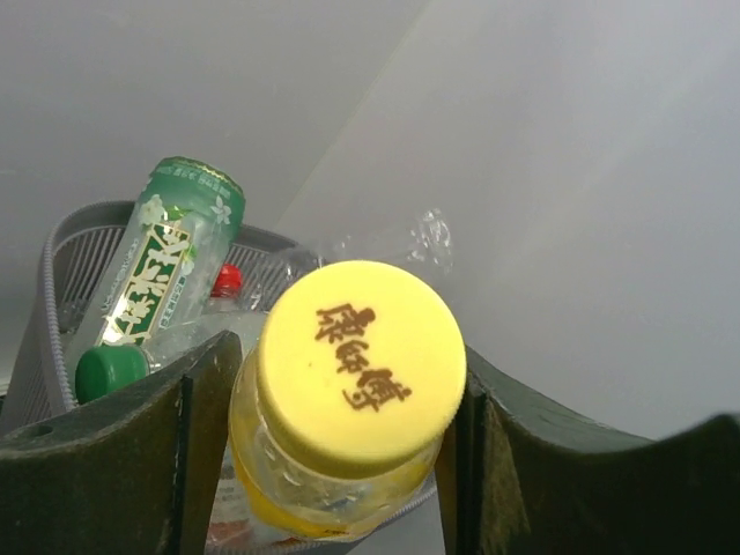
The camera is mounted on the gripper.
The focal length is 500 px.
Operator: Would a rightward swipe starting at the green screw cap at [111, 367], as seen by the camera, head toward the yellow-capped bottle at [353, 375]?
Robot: Yes.
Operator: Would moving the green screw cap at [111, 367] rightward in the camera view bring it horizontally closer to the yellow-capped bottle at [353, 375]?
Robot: Yes.
